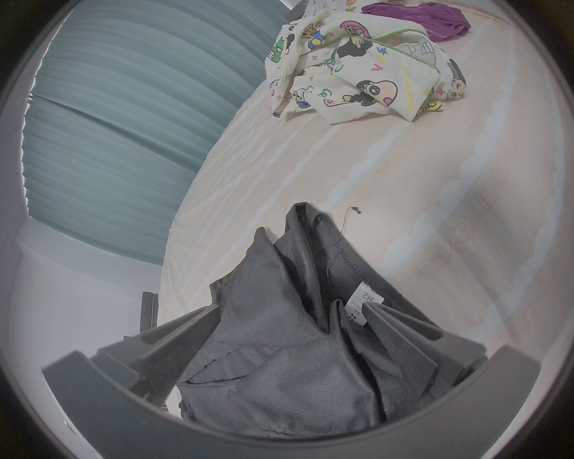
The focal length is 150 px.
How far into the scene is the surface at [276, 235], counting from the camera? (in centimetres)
It's roughly 18.3 centimetres from the lens.
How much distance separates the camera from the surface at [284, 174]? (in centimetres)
Roughly 21.3 centimetres.
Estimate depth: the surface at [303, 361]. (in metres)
It's about 0.095 metres away.
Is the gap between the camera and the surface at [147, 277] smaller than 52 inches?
no
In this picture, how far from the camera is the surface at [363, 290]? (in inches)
Somewhere near 3.9 inches.
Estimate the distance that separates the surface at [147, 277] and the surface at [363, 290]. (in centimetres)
Close to 279.4 centimetres.
